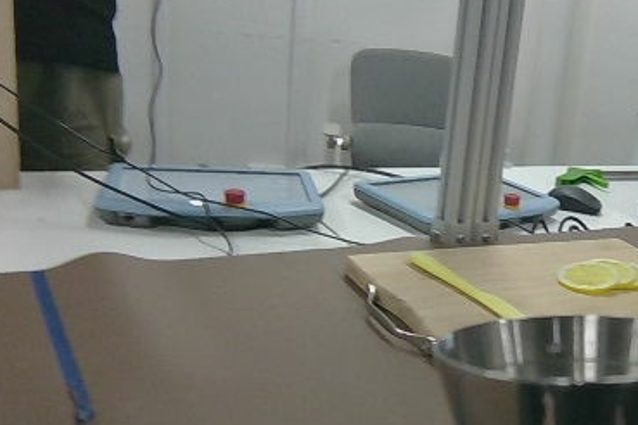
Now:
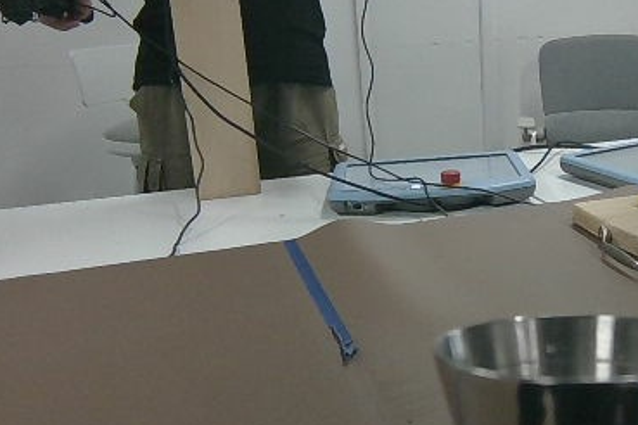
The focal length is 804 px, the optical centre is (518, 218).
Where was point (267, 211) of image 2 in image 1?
[24, 212]
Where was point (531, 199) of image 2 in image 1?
[318, 226]
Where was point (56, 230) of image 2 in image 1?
out of view
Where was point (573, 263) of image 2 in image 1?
[336, 321]
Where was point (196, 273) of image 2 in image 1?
out of view
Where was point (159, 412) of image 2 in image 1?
out of view
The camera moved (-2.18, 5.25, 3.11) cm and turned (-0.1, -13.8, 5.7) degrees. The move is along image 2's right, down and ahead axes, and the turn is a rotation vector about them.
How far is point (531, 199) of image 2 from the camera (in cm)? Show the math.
Same point in image 1: (318, 226)
Lens distortion: small
Without the rotation = (318, 226) rotated by (0.1, 13.8, -5.7) degrees = (517, 234)
Shift in y = 234 - 199 = 35 px
Pixels from centre = 234 - 218 = 16 px
Depth = (focal length * move down - pixels from centre * move ahead) / shift = (804 * 5.25 - 16 * 3.11) / 35 = (4221 - 49.76) / 35 = 4171.24 / 35 = 119.2 cm
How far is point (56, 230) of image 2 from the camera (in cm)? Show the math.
Same point in image 1: out of view, so can't triangulate
Depth ~ 109.2 cm
